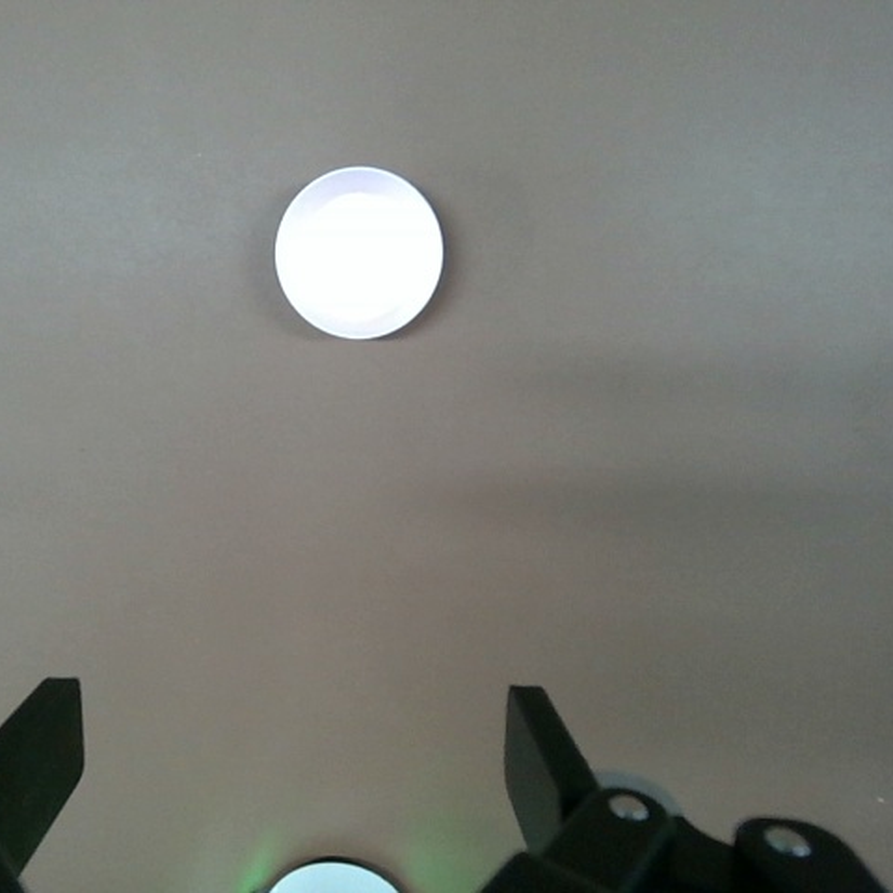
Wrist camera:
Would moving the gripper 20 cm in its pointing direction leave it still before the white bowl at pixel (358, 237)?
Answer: yep
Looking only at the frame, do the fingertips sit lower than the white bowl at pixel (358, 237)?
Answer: yep
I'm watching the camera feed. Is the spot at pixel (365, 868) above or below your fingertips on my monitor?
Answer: below
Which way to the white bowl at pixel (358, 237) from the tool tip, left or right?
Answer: right
